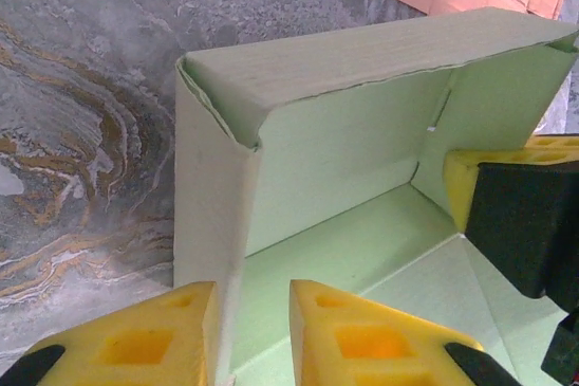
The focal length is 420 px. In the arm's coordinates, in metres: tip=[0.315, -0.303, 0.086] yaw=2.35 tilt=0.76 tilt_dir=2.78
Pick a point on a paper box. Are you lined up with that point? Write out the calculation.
Paper box: pixel (267, 189)
Where the gripper would land, going straight down: (206, 275)
Offset right in the picture: about 0.057 m
Offset up in the picture: about 0.006 m
Picture right, in the arm's axes = (cos(yaw), sin(yaw)) = (cos(2.35), sin(2.35)) = (-0.703, 0.711)
Picture up, in the arm's axes = (-sin(yaw), cos(yaw)) = (-0.711, -0.703)
Move = offset right * picture right + offset up * picture up = 0.057 * (-0.703, 0.711) + 0.006 * (-0.711, -0.703) = (-0.044, 0.036) m
Target = tip + move = (0.315, -0.303) + (-0.044, 0.036) = (0.271, -0.267) m
Length of the move = sqrt((-0.044)^2 + 0.036^2) = 0.057 m
Lined up (within 0.02 m)? 0.057 >= 0.02, so no
